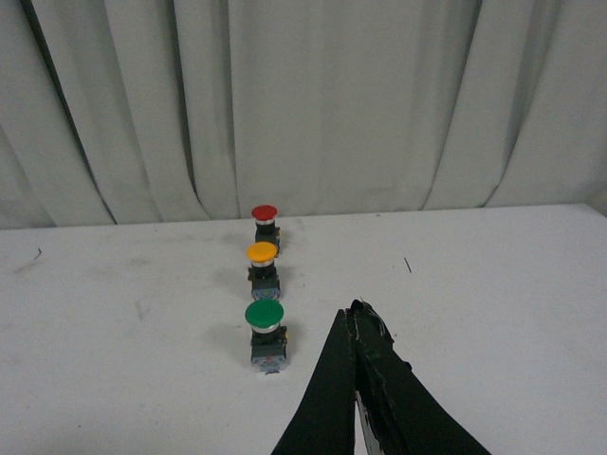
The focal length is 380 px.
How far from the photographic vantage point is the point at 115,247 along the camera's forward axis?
62.1cm

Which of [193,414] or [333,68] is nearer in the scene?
[193,414]

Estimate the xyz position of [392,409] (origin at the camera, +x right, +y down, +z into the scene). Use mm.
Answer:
(15, 31, 65)

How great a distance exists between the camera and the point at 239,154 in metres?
0.60

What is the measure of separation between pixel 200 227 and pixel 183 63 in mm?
271

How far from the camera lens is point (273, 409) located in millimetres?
365

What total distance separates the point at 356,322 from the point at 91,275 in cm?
57.6

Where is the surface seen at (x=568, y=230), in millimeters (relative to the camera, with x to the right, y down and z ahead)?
(444, -2, 629)

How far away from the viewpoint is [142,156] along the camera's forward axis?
593mm

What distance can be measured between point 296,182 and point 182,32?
0.28 m

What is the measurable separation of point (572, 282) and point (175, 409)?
0.53 meters

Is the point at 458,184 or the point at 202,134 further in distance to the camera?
the point at 458,184

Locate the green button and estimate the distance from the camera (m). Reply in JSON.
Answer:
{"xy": [266, 334], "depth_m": 0.373}

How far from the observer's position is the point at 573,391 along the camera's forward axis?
374 mm

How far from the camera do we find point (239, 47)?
51.0cm

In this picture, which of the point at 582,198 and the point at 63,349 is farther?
the point at 582,198

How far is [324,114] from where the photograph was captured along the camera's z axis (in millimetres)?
576

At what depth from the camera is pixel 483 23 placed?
19.59 inches
